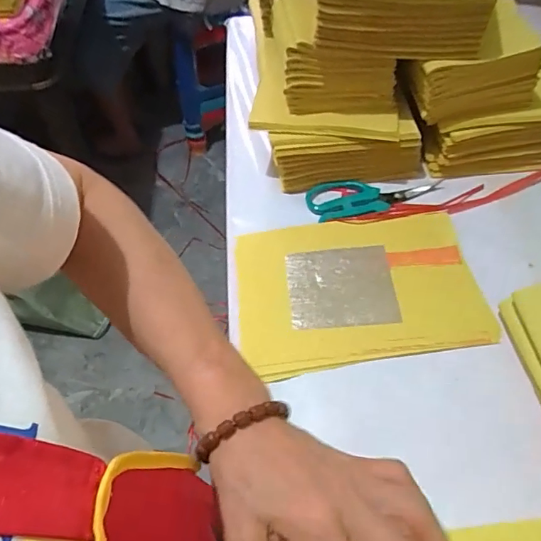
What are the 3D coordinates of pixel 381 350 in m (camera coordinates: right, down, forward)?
(0.101, 0.072, 0.441)

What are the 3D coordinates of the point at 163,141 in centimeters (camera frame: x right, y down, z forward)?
(-44.6, -53.5, 207.2)

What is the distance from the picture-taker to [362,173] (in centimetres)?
56.8

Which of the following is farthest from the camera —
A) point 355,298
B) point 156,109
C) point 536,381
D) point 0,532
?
point 156,109

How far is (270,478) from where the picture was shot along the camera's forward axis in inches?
9.19

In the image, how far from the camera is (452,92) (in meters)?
0.51

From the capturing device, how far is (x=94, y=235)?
1.025 ft

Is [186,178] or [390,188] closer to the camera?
[390,188]

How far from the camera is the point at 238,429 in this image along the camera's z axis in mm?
257

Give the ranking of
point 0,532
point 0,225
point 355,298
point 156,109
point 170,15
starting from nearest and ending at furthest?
point 0,532 < point 0,225 < point 355,298 < point 170,15 < point 156,109

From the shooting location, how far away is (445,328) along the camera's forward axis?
1.476 ft

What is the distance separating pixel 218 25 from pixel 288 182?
128.6 cm

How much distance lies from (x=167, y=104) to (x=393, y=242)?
5.516ft

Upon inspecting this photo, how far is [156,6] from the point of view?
4.985 ft

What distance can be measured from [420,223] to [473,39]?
18.1cm

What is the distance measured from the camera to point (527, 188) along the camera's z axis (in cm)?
55.8

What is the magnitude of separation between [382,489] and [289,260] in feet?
0.92

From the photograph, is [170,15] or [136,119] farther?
[136,119]

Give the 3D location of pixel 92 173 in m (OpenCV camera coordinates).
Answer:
(-0.117, -0.064, 0.329)

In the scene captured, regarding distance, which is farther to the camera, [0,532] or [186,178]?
[186,178]

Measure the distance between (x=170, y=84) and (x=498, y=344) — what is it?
1.75 meters

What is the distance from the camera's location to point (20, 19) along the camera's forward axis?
105.0 centimetres

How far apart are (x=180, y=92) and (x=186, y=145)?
0.675 ft
